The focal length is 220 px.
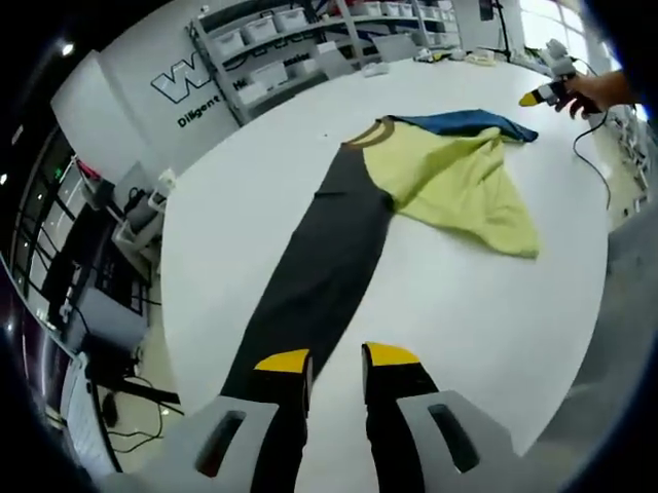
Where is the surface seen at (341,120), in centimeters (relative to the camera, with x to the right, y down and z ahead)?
(2.2, -32.1, 49.6)

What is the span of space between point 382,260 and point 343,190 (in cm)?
13.3

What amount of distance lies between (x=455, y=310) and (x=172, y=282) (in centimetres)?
45.4

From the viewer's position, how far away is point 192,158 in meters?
1.95

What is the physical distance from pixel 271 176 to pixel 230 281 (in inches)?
9.34

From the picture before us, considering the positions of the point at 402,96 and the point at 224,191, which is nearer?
the point at 224,191

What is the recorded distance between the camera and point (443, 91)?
0.49 metres

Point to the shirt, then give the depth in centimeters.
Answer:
[411, 190], 26.5 centimeters

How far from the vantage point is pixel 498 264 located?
0.18 metres

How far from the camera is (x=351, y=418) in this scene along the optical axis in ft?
0.49

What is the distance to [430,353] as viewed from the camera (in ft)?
0.54

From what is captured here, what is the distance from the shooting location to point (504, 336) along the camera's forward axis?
0.14 meters

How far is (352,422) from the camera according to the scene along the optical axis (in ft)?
0.48

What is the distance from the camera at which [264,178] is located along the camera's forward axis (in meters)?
0.43

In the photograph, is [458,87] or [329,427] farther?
[458,87]

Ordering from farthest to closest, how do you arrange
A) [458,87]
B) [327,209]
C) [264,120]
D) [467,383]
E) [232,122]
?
[232,122], [264,120], [458,87], [327,209], [467,383]

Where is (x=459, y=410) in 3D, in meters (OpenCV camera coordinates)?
(0.039, 0.051, 0.045)

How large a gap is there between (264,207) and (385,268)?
235mm
